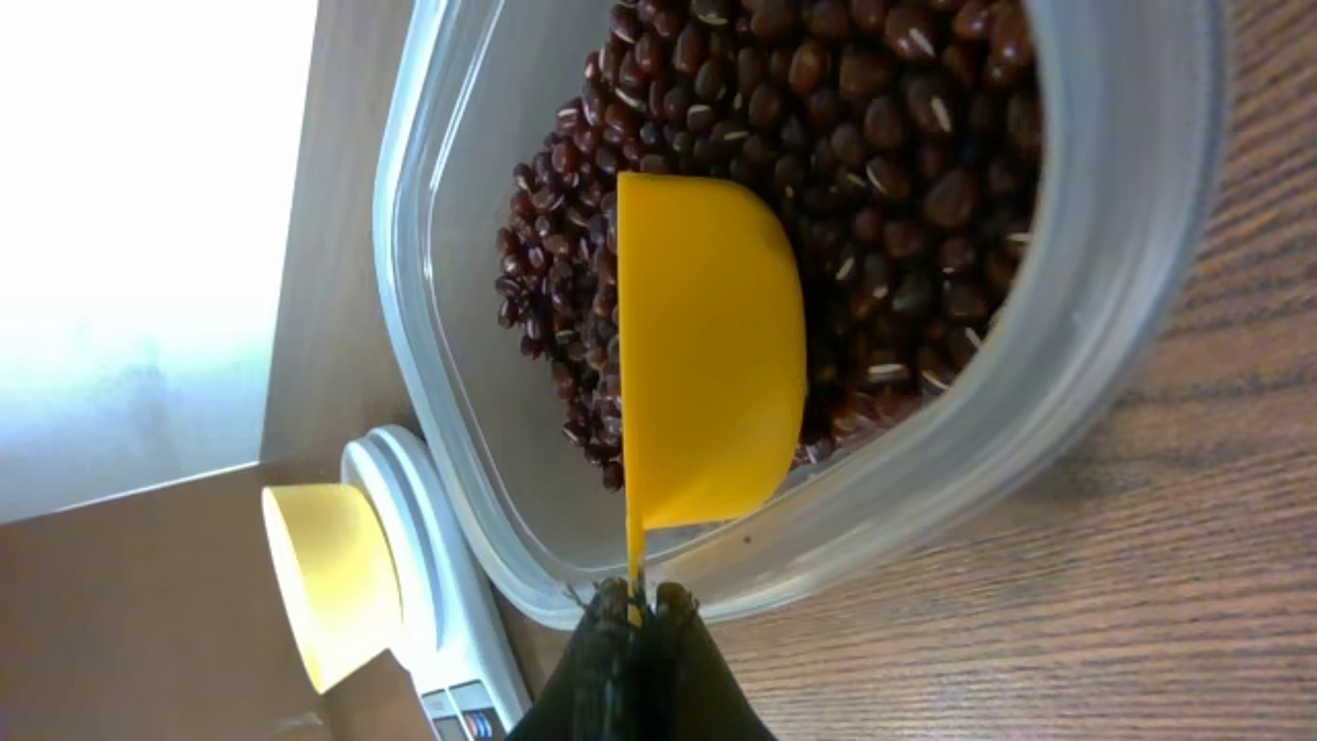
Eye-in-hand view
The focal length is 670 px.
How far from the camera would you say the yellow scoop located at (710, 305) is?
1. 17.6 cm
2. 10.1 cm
2
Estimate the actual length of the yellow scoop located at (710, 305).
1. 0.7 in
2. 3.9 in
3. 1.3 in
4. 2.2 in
4
